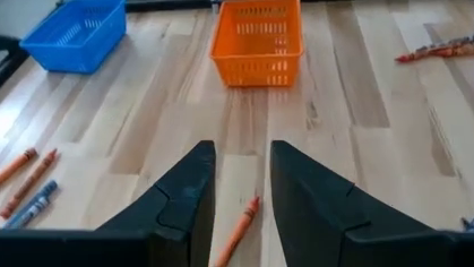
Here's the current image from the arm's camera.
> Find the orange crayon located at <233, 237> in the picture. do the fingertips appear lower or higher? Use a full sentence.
In the picture, the fingertips appear higher than the orange crayon located at <233, 237>.
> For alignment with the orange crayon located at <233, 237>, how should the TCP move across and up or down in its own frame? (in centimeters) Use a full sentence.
The sideways and vertical offset from the gripper's axis to the orange crayon located at <233, 237> is 0.7 cm right and 16.7 cm down.
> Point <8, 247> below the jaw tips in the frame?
Yes.
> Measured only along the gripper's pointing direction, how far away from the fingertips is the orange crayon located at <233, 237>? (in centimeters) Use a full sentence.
The forward offset of the orange crayon located at <233, 237> from the gripper's fingertips along the gripper's pointing direction is 15.9 cm.
